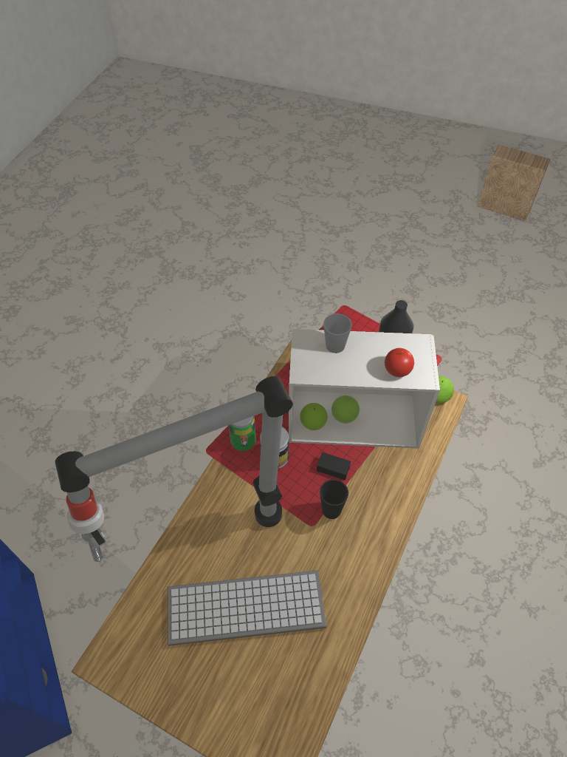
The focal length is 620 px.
The cup at pixel (333, 496) length (meters)?
Answer:
Taking its longest dimension, the cup at pixel (333, 496) measures about 0.10 m.
Figure out the length of the keyboard at pixel (244, 608). (Unit: meters)
Answer:
The true length of the keyboard at pixel (244, 608), not its pixel size, is 0.36 m.
depth from camera for the cup at pixel (333, 496)
(Unit: meters)
Answer:
The depth of the cup at pixel (333, 496) is 1.58 m.
Edge to edge, how wide is the keyboard at pixel (244, 608) (meters)?
Answer:
The keyboard at pixel (244, 608) is roughly 0.13 m across.
